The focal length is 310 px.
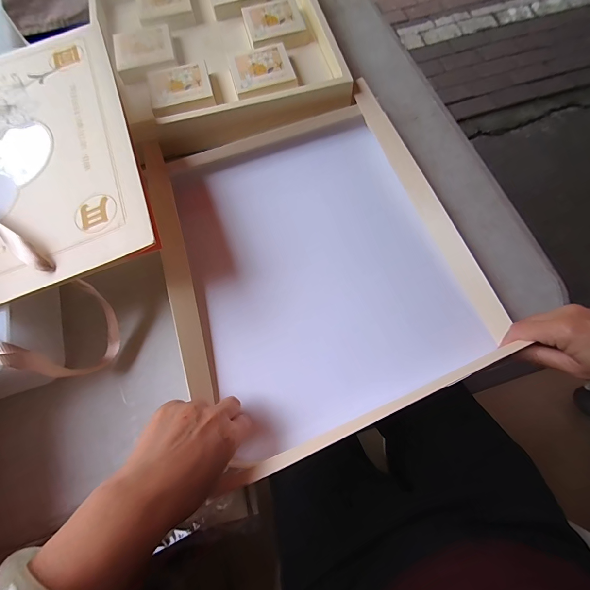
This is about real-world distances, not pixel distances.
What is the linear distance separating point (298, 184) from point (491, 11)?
235.5 cm

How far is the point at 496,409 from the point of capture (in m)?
1.031

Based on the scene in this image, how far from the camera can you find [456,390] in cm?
49.0

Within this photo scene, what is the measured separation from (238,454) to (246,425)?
50 millimetres

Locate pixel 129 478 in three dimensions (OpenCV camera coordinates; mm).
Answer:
(-110, 123, 211)

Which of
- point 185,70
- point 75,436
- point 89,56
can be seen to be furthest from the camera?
point 185,70

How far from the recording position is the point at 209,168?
448 millimetres

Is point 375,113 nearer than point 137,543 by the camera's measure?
No

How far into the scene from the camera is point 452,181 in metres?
0.434

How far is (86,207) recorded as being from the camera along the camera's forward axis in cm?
32.6

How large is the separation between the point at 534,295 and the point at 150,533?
446mm

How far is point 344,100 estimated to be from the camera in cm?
45.7

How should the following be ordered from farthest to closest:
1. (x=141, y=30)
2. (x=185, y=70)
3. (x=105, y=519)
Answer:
1. (x=141, y=30)
2. (x=185, y=70)
3. (x=105, y=519)

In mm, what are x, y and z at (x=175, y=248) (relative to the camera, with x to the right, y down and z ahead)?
(-144, -56, 387)

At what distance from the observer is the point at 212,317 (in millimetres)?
382

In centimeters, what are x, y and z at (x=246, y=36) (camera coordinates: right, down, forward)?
(-7.3, -39.8, 49.6)

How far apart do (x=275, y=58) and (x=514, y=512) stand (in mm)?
685

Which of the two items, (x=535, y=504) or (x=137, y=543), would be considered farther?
(x=535, y=504)

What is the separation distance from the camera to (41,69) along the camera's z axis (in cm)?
41.0

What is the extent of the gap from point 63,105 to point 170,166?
0.126 meters

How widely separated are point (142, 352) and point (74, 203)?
0.175 metres

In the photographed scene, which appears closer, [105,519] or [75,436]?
[105,519]

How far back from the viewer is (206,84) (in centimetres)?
45.1
